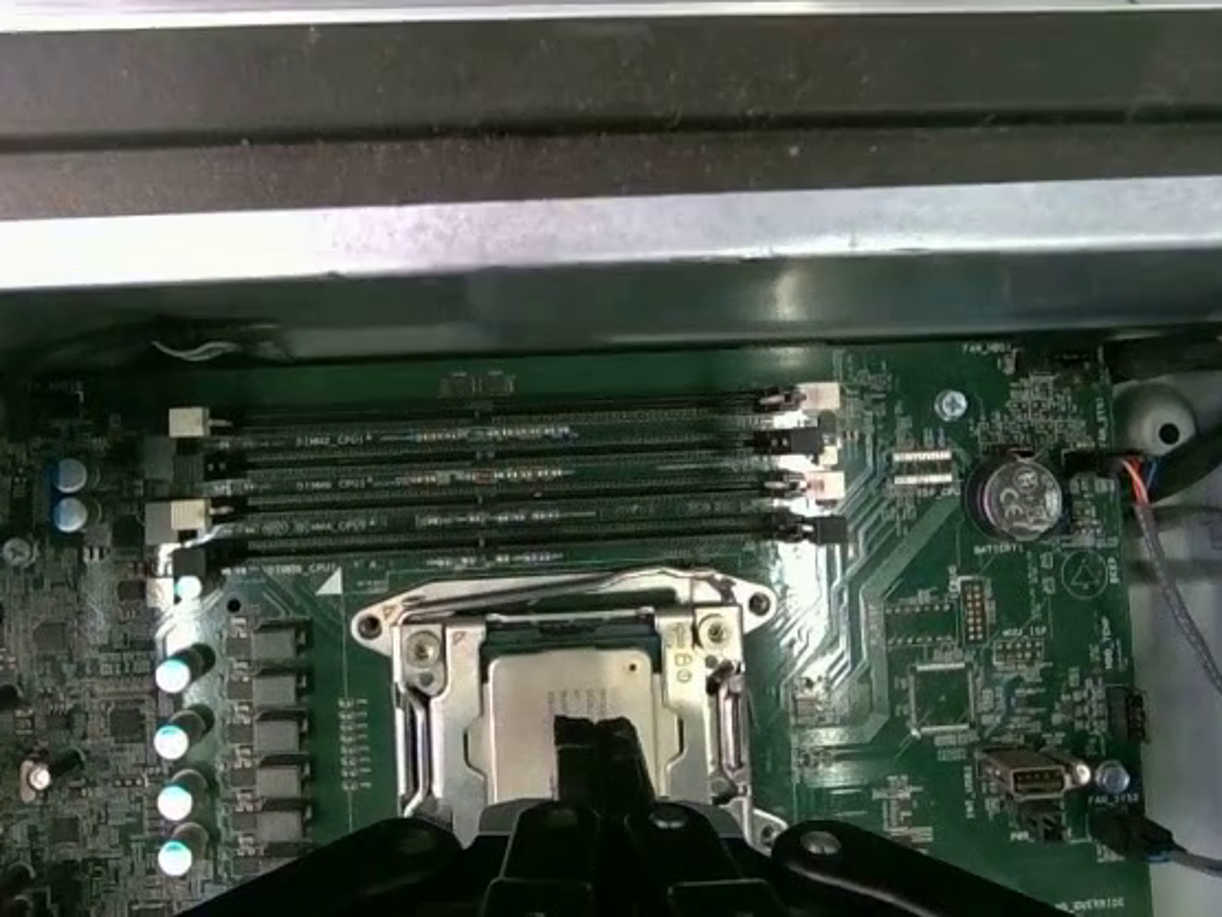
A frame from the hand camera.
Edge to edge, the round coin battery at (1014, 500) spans 24 millimetres.
